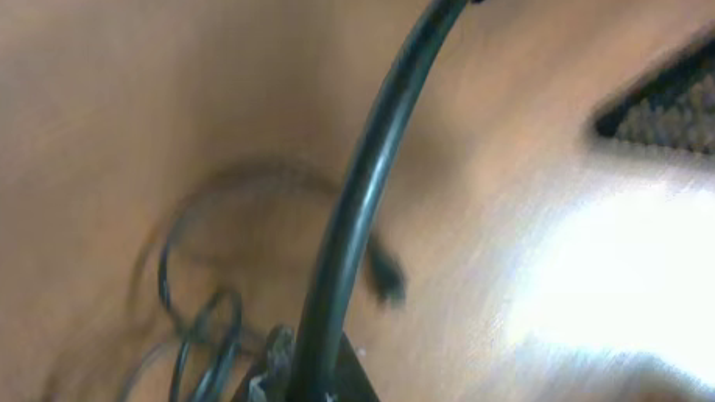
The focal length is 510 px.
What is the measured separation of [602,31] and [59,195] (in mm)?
507

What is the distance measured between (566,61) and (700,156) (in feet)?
0.974

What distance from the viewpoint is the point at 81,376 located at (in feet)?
1.122

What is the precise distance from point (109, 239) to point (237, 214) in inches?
3.89

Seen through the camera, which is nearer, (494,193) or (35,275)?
(35,275)

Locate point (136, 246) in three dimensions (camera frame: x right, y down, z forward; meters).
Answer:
(-0.169, 0.035, 0.375)

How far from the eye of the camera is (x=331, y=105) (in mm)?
434

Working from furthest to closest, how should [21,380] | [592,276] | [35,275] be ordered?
[592,276], [35,275], [21,380]

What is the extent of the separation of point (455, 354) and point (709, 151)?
0.745 ft

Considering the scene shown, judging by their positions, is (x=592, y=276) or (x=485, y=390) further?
(x=592, y=276)

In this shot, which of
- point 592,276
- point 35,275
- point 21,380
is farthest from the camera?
point 592,276

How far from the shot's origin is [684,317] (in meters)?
0.411

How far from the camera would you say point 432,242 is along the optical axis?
1.328 ft

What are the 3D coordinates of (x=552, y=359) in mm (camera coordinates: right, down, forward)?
(141, 115, 387)

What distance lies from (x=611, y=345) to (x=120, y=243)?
37.7 centimetres

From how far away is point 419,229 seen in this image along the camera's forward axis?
40.6 centimetres

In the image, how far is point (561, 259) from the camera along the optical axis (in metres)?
0.413

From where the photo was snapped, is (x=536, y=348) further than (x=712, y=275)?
No

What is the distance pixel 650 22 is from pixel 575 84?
116mm

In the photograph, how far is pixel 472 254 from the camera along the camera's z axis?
40.5 centimetres

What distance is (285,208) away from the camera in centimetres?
39.9

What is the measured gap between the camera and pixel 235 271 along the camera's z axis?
378 mm

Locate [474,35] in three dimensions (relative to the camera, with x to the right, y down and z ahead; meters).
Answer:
(0.108, -0.155, 0.475)
